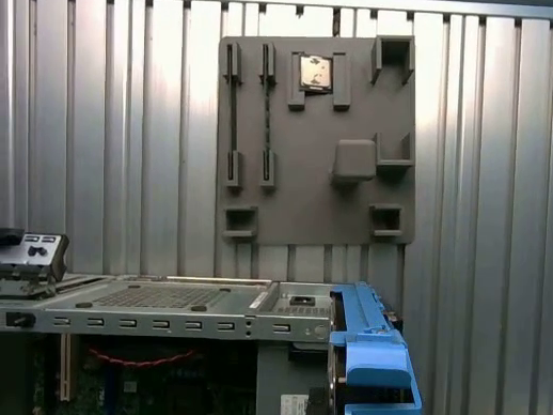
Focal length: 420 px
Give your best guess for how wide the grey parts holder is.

Maybe 8.0 inches.

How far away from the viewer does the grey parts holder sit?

Approximately 17.5 inches.

